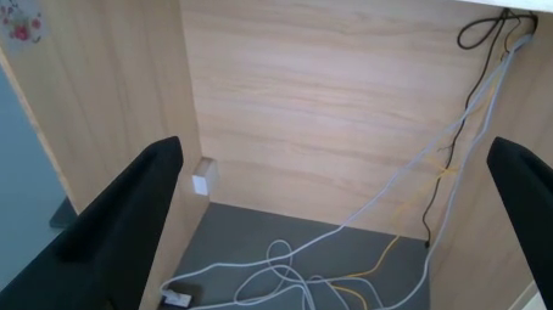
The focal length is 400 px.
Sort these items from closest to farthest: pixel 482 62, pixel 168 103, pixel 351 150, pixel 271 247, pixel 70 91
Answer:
1. pixel 70 91
2. pixel 482 62
3. pixel 168 103
4. pixel 351 150
5. pixel 271 247

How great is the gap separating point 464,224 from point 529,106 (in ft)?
1.096

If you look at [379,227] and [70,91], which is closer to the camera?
[70,91]

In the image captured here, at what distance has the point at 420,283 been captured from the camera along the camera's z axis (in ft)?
3.652

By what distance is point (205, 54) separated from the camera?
3.214 ft

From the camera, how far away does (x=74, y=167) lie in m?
0.671

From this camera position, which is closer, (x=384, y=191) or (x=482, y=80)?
(x=482, y=80)

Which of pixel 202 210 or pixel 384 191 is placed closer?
pixel 384 191

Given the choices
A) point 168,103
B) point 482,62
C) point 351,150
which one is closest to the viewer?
point 482,62

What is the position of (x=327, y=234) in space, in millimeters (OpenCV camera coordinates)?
(154, 241, 1225)

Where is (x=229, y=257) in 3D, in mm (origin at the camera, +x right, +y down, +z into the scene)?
(-136, 299, 1190)

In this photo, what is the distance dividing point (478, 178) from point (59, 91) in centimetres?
83.3

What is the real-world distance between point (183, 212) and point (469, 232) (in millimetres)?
741

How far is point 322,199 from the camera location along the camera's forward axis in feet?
4.022

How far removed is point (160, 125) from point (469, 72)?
695 mm

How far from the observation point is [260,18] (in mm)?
893

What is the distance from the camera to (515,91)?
76.2 cm

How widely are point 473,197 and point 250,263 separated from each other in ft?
2.087

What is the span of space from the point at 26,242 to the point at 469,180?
124.5 centimetres

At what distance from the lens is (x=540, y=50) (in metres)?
0.697

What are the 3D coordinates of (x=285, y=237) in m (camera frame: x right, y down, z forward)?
(0.028, 0.251, 1.229)

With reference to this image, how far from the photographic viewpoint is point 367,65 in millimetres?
906

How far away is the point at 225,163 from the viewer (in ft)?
3.955
